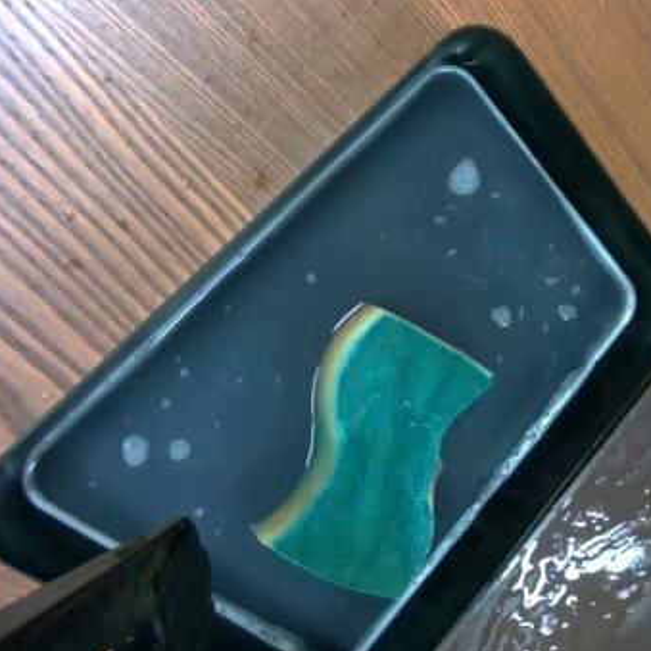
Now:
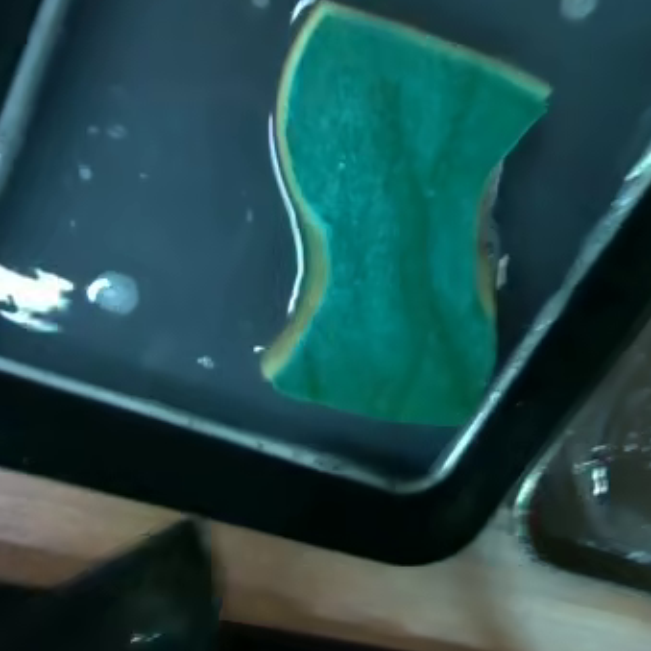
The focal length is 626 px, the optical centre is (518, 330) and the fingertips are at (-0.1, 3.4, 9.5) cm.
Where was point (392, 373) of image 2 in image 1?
[362, 549]
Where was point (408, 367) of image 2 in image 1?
[373, 546]
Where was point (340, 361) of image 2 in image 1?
[328, 535]
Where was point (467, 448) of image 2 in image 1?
[387, 627]
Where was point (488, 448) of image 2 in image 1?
[406, 627]
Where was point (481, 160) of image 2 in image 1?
[450, 409]
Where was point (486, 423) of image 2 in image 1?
[408, 603]
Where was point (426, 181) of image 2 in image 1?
[413, 416]
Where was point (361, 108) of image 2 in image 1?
[390, 368]
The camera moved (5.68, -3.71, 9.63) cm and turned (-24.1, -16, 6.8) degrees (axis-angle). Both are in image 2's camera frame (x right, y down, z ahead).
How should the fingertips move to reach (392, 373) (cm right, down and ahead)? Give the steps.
Match in image 1: (362, 549)
Lens distortion: small
Without the rotation = (362, 549) rotated by (24.1, 16, -6.8) degrees = (555, 280)
Parallax in x = 555 - 392 = 163 px
Pixels from centre = 555 - 518 = 37 px
Depth = (focal length * move right - pixels from centre * move ahead) / parallax = (626 * 5.68 - 37 * 9.63) / 163 = (3555.68 - 356.31) / 163 = 3199.37 / 163 = 19.6 cm
Right of the camera = (x - centre x) * depth / focal length = (392 - 518) * 19.6 / 626 = -3.9 cm
Down from the camera = (y - centre y) * depth / focal length = (373 - 330) * 19.6 / 626 = 1.3 cm
Offset = (right, down, depth) - fingertips = (-3.9, 1.3, 19.6) - (-0.1, 3.4, 9.5) = (-3.8, -2.1, 10.1) cm
Between the fingers? no
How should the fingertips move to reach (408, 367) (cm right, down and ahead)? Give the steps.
Match in image 1: (373, 546)
Lens distortion: small
Without the rotation = (373, 546) rotated by (24.1, 16, -6.8) degrees = (565, 276)
Parallax in x = 565 - 408 = 157 px
Pixels from centre = 565 - 518 = 47 px
Depth = (focal length * move right - pixels from centre * move ahead) / parallax = (626 * 5.68 - 47 * 9.63) / 157 = (3555.68 - 452.61) / 157 = 3103.07 / 157 = 19.8 cm
Right of the camera = (x - centre x) * depth / focal length = (408 - 518) * 19.8 / 626 = -3.5 cm
Down from the camera = (y - centre y) * depth / focal length = (367 - 330) * 19.8 / 626 = 1.2 cm
Offset = (right, down, depth) - fingertips = (-3.5, 1.2, 19.8) - (-0.1, 3.4, 9.5) = (-3.4, -2.2, 10.3) cm
Between the fingers? no
